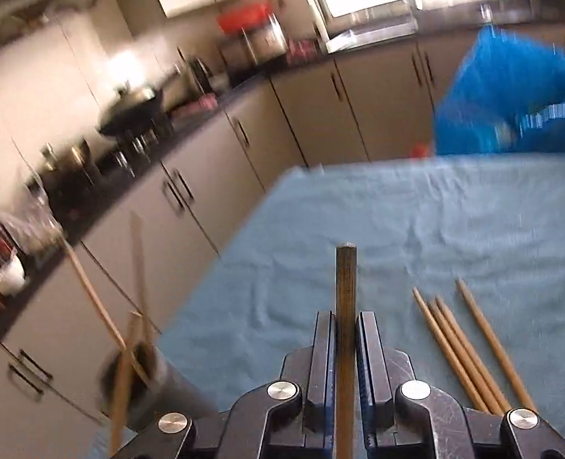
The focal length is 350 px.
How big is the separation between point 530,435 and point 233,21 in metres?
2.088

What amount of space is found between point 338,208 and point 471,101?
1.237 feet

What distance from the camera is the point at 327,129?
64.84 inches

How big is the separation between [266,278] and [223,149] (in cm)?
101.8

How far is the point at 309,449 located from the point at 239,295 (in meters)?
0.394

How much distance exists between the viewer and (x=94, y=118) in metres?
1.419

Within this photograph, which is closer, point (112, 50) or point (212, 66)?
point (112, 50)

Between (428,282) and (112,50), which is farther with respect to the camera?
(112,50)

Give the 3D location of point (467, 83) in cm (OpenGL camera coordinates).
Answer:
(35.8, 29.7, -58.6)

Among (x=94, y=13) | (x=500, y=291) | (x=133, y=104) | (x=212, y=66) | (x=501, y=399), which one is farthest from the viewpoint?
(x=212, y=66)

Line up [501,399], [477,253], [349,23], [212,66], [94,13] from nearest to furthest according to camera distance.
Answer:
[501,399]
[477,253]
[94,13]
[349,23]
[212,66]

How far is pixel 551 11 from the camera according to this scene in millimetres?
878

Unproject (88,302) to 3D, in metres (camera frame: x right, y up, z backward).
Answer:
(-0.585, -0.211, -0.914)

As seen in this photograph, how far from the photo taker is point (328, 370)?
95mm

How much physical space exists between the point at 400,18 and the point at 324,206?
154.8 cm

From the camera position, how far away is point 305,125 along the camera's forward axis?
66.51 inches

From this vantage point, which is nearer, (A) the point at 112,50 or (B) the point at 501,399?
(B) the point at 501,399

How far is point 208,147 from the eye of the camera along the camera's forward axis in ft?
4.311

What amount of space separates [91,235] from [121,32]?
118.4cm

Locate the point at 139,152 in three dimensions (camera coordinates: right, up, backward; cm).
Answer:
(-53.8, 27.8, -120.9)

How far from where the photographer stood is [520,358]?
9.19 inches

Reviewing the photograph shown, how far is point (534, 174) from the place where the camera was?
0.391 meters

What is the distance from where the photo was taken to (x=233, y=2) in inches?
74.79
